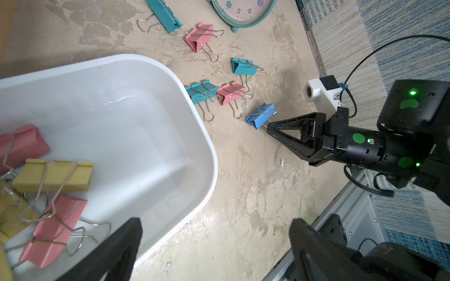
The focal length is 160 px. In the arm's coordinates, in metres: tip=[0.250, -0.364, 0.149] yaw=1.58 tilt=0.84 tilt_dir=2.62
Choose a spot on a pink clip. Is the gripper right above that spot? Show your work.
Pink clip: at (43, 251)
Spot straight below the gripper: (170, 199)
Gap right in the picture ≈ -0.107 m
Gap up in the picture ≈ -0.032 m
Picture right, in the arm's axes = (cos(yaw), sin(yaw)) = (cos(1.58), sin(1.58)) = (-0.009, 1.000)
Picture up, in the arm's axes = (-sin(yaw), cos(yaw)) = (-1.000, -0.009)
Move = gap right * picture right + gap up * picture up = -0.107 * (-0.009, 1.000) + (-0.032) * (-1.000, -0.009) = (0.033, -0.107) m
Goal = tip + move = (0.250, -0.364) + (0.033, -0.107) = (0.283, -0.471) m
Length of the move = sqrt(0.033^2 + (-0.107)^2) = 0.112 m
Lined up (within 0.02 m)? 0.112 >= 0.02, so no
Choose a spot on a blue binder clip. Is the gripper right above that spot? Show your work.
Blue binder clip: at (163, 12)
Spot straight below the gripper: (170, 199)
Gap right in the picture ≈ -0.029 m
Gap up in the picture ≈ 0.243 m
Picture right, in the arm's axes = (cos(yaw), sin(yaw)) = (cos(1.58), sin(1.58)) = (-0.009, 1.000)
Picture up, in the arm's axes = (-sin(yaw), cos(yaw)) = (-1.000, -0.009)
Move = gap right * picture right + gap up * picture up = -0.029 * (-0.009, 1.000) + 0.243 * (-1.000, -0.009) = (-0.243, -0.031) m
Goal = tip + move = (0.250, -0.364) + (-0.243, -0.031) = (0.007, -0.395) m
Length of the move = sqrt((-0.243)^2 + (-0.031)^2) = 0.245 m
Lined up (within 0.02 m)? 0.245 >= 0.02, so no
